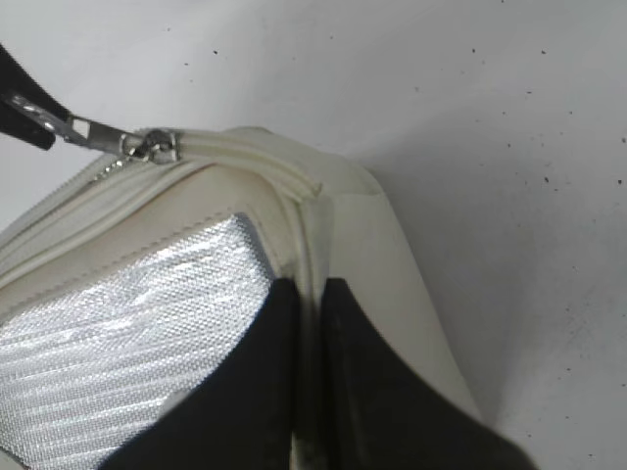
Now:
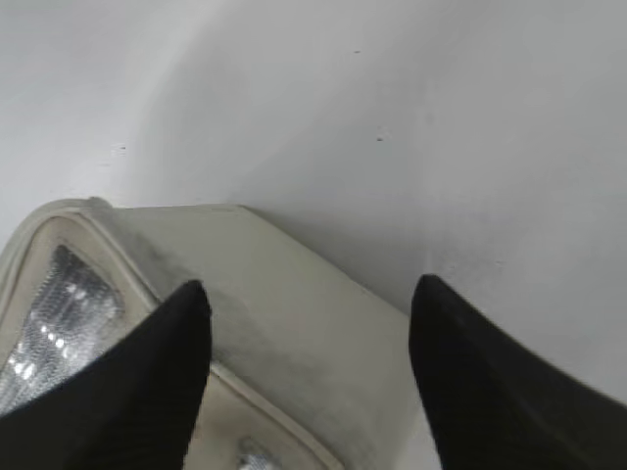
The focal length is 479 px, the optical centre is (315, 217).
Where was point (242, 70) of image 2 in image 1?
[434, 33]
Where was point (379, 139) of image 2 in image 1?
[570, 196]
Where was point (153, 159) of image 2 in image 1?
[270, 90]
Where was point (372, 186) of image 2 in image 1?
[535, 245]
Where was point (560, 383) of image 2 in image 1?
on the gripper
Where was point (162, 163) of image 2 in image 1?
[280, 99]
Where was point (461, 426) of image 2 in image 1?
on the gripper
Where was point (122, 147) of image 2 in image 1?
[236, 57]
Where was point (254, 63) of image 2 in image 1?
[453, 32]
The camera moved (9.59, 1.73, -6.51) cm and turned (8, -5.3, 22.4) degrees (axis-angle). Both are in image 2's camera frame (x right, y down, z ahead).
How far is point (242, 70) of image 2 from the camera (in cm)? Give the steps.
In image 1: (434, 33)
Lens distortion: small
Corrected for the turn = (434, 33) rotated by (-8, 5.3, -22.4) degrees = (409, 64)
Shift in x = 409 - 242 = 167 px
Pixels from centre = 409 - 315 = 94 px
Depth = (focal length * move right - pixels from centre * move ahead) / shift = (479 * 9.59 - 94 * (-6.51)) / 167 = (4593.61 - (-611.94)) / 167 = 5205.55 / 167 = 31.2 cm
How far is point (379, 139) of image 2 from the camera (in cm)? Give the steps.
In image 1: (570, 196)
Lens distortion: small
Corrected for the turn = (570, 196) rotated by (-8, 5.3, -22.4) degrees = (610, 153)
Shift in x = 610 - 379 = 231 px
Pixels from centre = 610 - 315 = 295 px
Depth = (focal length * move right - pixels from centre * move ahead) / shift = (479 * 9.59 - 295 * (-6.51)) / 231 = (4593.61 - (-1920.45)) / 231 = 6514.06 / 231 = 28.2 cm
